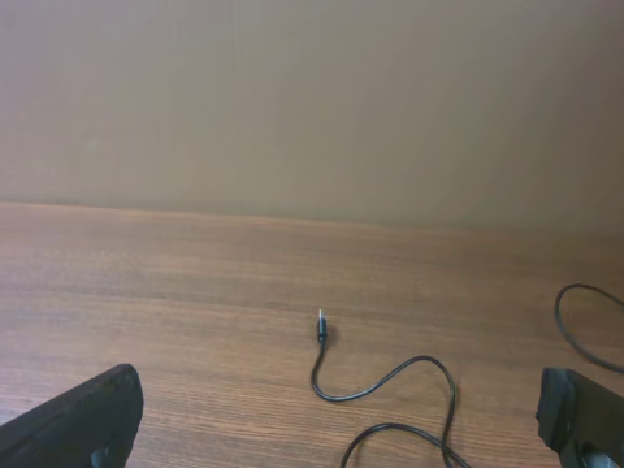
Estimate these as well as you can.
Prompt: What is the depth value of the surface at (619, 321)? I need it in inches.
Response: About 16.0 in from the camera.

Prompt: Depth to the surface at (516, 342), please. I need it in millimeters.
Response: I'd say 383 mm.

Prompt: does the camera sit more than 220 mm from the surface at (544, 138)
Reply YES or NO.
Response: YES

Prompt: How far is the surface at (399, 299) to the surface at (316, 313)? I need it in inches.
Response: approx 3.7 in

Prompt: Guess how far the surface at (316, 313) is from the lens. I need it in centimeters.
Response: It's about 43.5 cm away.

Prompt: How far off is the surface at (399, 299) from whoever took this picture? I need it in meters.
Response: Its depth is about 0.453 m.

